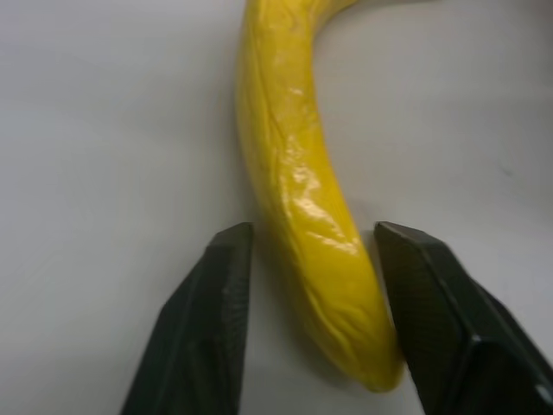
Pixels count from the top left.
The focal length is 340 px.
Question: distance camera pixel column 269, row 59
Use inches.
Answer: 3.3

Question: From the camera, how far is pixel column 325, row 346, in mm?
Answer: 78

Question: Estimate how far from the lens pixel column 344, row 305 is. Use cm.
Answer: 7.4

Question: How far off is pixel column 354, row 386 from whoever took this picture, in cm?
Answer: 8.8

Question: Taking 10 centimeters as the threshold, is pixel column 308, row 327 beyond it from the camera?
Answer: No.

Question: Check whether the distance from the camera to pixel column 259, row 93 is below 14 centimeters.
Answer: Yes.

